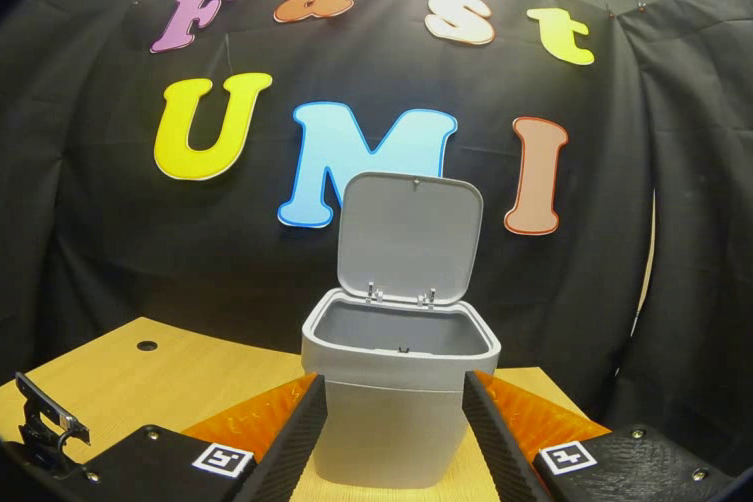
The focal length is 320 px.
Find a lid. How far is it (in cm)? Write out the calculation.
Pixel: (411, 213)
Edges: (339, 231), (476, 245)
Size in the image = sqrt((476 - 339)**2 + (245 - 231)**2) = 138 px
Physical size ~ 18.8 cm
Distance from the camera = focal length * physical size / size in the image = 320 * 18.8 / 138 = 43.6 cm
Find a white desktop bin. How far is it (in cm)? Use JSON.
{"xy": [397, 338], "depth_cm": 44.7}
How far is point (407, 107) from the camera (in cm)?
61.3
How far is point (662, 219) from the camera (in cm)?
55.9
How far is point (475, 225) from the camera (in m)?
0.42
